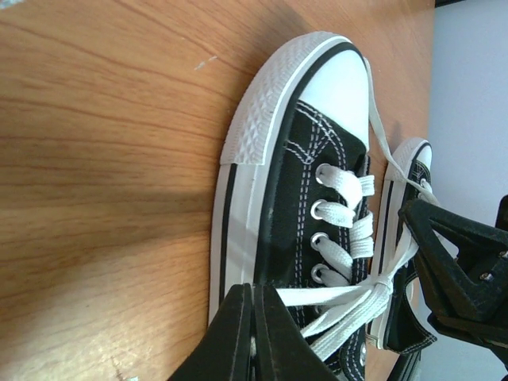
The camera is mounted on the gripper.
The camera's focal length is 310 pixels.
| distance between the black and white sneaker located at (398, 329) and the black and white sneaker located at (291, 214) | 25.0 cm |
